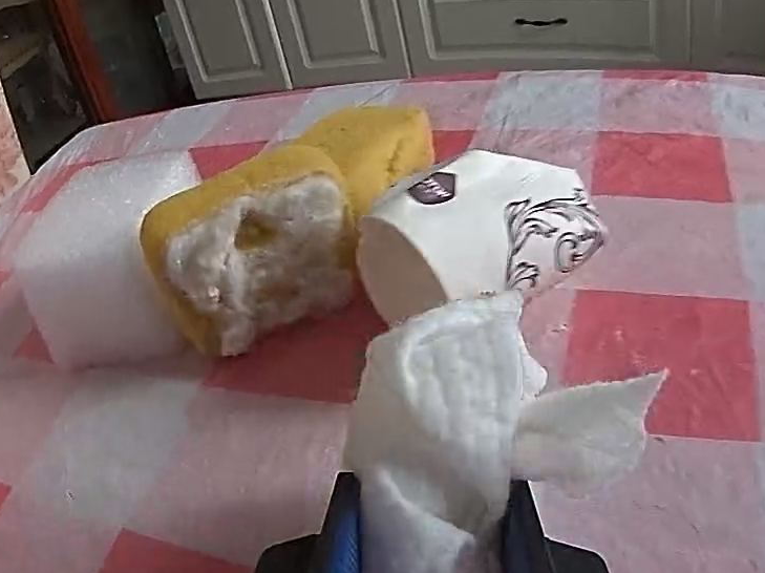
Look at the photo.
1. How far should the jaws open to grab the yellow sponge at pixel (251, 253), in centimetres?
Around 6.2 centimetres.
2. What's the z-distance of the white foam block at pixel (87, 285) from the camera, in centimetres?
Around 19.8 centimetres.
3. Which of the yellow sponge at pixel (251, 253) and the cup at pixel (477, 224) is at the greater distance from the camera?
The yellow sponge.
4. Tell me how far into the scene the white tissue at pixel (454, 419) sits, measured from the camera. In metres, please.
Around 0.112 metres.
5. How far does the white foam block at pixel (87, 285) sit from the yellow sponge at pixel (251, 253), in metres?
Around 0.063 metres.
